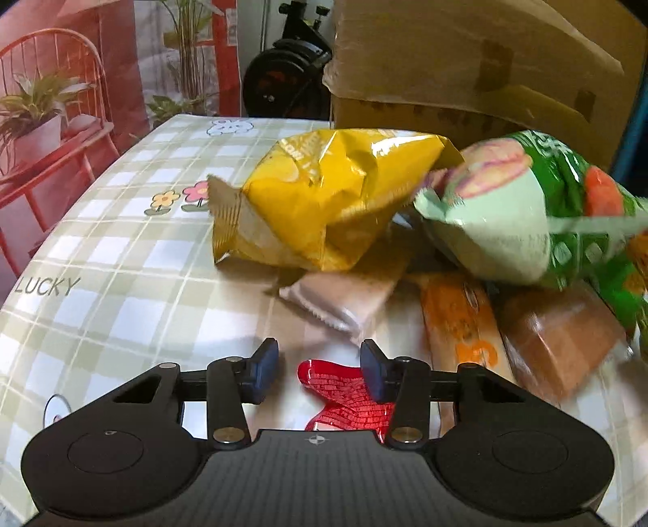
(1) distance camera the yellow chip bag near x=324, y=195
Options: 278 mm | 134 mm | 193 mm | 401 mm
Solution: 134 mm
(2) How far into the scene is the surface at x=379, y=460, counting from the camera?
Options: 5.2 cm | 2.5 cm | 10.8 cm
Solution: 5.2 cm
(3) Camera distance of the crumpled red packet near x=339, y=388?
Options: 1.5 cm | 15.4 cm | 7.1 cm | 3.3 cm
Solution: 15.4 cm
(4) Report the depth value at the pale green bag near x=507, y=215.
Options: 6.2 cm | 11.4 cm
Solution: 11.4 cm
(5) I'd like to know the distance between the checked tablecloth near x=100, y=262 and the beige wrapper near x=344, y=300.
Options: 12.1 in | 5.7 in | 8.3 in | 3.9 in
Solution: 8.3 in
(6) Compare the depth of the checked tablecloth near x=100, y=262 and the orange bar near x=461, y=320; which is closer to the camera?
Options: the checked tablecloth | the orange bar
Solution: the orange bar
